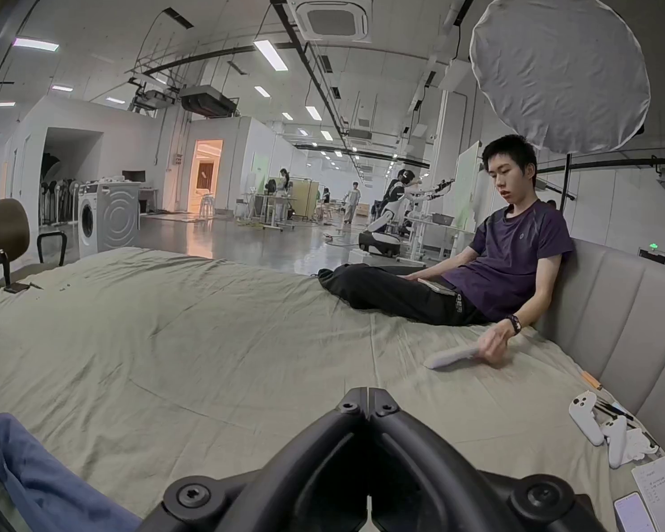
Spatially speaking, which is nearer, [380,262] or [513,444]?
[513,444]

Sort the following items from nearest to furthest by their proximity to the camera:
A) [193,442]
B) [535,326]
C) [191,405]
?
[193,442], [191,405], [535,326]

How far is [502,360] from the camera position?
1.649 ft

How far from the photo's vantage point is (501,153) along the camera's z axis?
0.729 metres

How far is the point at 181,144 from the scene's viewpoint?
610.5cm

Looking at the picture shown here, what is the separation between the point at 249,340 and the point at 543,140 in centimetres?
141.4

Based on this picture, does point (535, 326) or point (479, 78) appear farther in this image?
point (479, 78)

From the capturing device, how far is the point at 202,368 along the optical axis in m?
0.402

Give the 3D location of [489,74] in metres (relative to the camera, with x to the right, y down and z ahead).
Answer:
(0.678, -0.919, 0.804)

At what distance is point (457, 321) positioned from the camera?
711 millimetres

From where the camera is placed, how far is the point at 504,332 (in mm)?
506

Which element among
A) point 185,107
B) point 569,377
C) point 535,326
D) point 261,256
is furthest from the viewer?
point 185,107

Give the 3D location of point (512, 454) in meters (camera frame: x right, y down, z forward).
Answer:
(0.262, 0.286, 0.243)

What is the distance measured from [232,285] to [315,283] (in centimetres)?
30.1

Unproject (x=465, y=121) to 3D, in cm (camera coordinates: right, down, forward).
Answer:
(278.2, -326.4, 450.7)

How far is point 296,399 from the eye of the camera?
0.370 metres

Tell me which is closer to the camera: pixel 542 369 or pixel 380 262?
pixel 542 369

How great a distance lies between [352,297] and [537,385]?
555 mm

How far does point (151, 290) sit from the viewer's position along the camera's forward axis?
0.669 metres

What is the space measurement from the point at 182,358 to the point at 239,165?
685.4 cm

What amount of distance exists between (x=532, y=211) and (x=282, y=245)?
3.840 meters

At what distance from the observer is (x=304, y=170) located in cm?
653.1

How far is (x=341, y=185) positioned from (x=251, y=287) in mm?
6156
